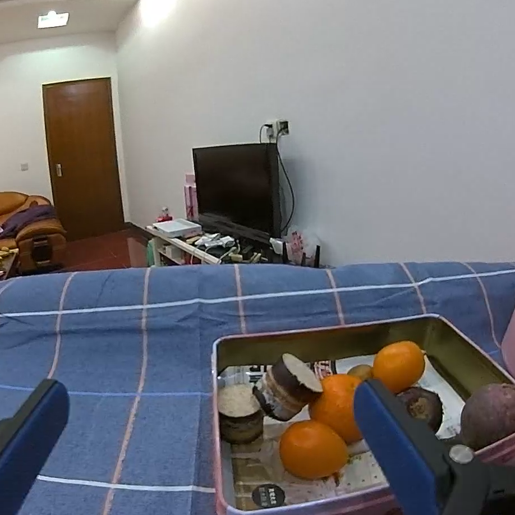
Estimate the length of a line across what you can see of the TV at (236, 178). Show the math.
Physical size ~ 48.2 cm
Edges: (235, 144), (239, 236)
Apparent size = sqrt((239 - 235)**2 + (236 - 144)**2) = 92 px
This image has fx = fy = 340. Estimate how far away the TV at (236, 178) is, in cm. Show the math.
Depth = focal length * physical size / apparent size = 340 * 48.2 / 92 = 178.1 cm
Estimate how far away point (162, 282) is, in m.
0.33
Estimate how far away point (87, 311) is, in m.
0.32
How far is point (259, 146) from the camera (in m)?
1.49
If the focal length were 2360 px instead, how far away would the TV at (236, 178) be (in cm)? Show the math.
Depth = focal length * physical size / apparent size = 2360 * 48.2 / 92 = 1236.4 cm
